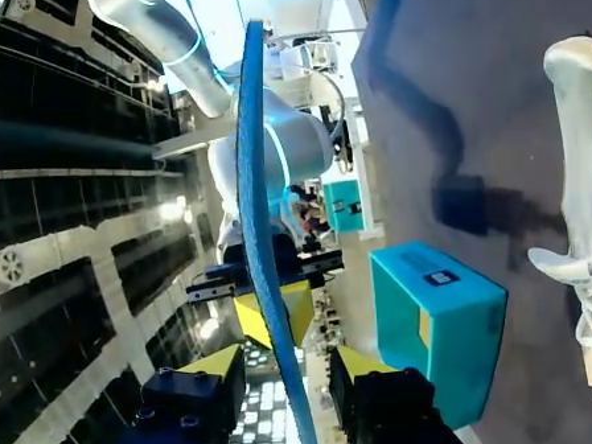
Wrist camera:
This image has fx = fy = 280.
Is the breadth of the teal box near x=342, y=204 smaller than 0.36m?
A: No
B: Yes
B
If you measured the teal box near x=342, y=204 with a tape, what would you get along its longest side?
A: 0.28m
B: 0.41m
A
Where along the depth axis is the teal box near x=342, y=204, counting from the camera?
A: 1.50m
B: 3.13m
A
